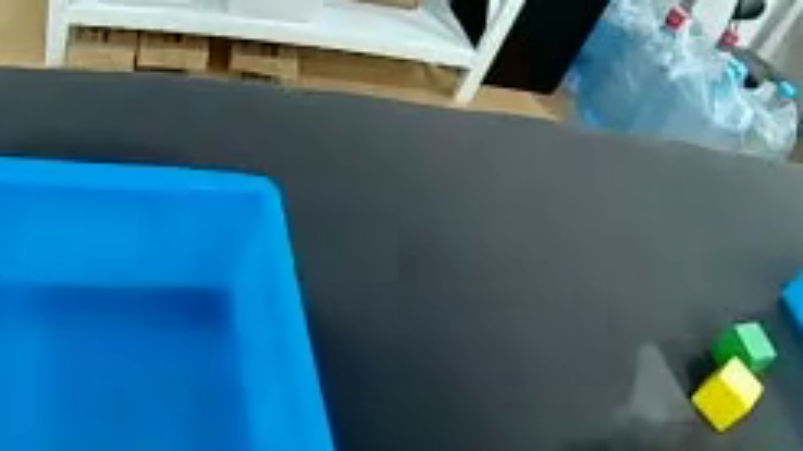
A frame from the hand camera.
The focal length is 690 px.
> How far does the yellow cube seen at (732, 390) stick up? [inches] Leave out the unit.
1.2
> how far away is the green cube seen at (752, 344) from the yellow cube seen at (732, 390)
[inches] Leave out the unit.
2.0
